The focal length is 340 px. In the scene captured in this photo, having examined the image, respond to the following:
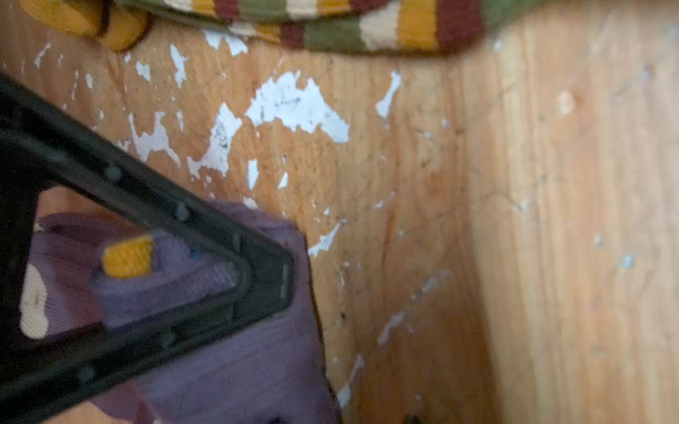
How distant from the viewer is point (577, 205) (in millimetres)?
72

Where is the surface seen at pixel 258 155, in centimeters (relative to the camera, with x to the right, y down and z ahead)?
(-2.6, -1.7, 11.5)

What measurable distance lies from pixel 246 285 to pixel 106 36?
0.124 m

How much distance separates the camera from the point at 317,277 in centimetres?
10.7

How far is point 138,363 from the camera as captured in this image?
0.223 ft

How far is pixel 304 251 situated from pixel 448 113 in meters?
0.054

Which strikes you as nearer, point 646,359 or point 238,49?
point 646,359

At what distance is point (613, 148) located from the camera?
0.068m

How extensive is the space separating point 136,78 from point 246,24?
0.067m

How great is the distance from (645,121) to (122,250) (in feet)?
0.363

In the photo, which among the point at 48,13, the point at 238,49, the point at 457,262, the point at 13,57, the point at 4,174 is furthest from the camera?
the point at 13,57

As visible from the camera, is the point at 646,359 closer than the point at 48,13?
Yes

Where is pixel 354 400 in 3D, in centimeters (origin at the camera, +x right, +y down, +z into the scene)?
(0.5, 5.5, 10.4)

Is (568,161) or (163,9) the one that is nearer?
(568,161)

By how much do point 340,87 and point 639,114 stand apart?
0.216ft

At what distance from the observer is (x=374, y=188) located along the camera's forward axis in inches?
3.72

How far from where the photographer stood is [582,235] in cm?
7.1

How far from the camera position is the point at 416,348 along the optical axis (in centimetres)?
9.2

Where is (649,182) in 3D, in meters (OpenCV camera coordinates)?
(0.058, -0.005, 0.066)

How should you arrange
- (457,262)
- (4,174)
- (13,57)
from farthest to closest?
1. (13,57)
2. (457,262)
3. (4,174)

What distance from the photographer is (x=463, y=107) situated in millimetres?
81

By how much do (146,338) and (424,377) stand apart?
0.070m

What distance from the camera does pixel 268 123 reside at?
0.112 metres
